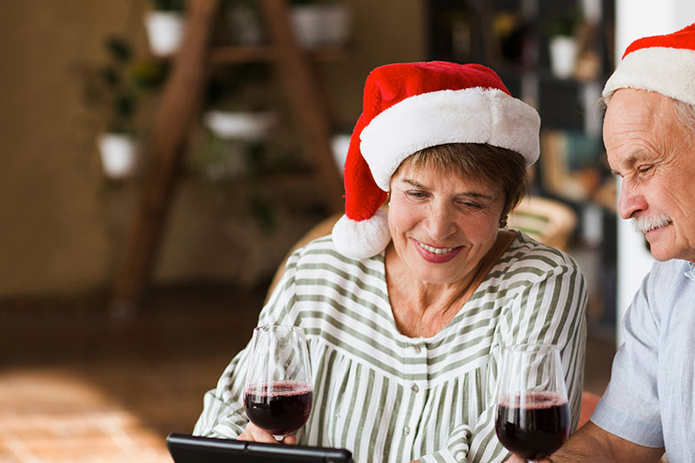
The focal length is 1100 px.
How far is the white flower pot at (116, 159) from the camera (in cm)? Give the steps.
Edge pixels: (118, 133), (118, 180)
True size ~ 25.6 cm
Size in pixels = 180 - 133 = 47 px
Distance = focal length * true size / size in pixels = 1100 * 25.6 / 47 = 599.1 cm
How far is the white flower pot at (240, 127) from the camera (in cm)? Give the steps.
Edge pixels: (204, 123), (275, 125)
True size ~ 39.7 cm
Size in pixels = sqrt((275 - 204)**2 + (125 - 123)**2) = 71 px
Distance = focal length * true size / size in pixels = 1100 * 39.7 / 71 = 615.1 cm
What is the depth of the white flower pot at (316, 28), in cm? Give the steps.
Edge pixels: (291, 19), (350, 19)
True size ~ 32.0 cm
Size in pixels = 350 - 291 = 59 px
Distance = focal length * true size / size in pixels = 1100 * 32.0 / 59 = 596.6 cm
